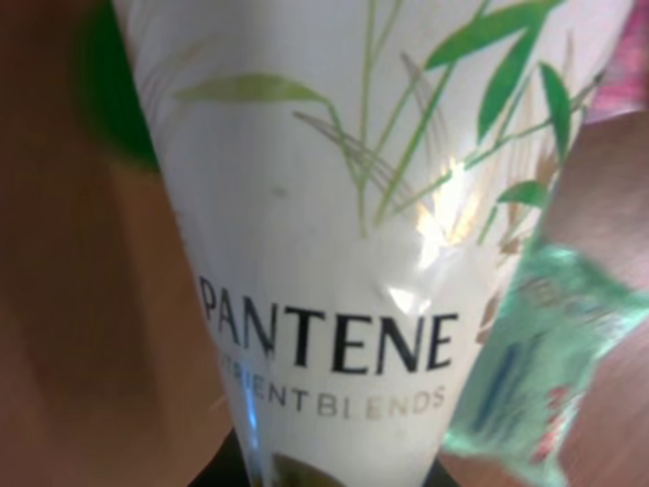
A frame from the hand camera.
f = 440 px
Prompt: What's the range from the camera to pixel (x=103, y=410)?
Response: 25.1 centimetres

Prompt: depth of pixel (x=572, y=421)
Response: 25.0 centimetres

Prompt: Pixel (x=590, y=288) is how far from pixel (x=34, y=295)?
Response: 30.9 centimetres

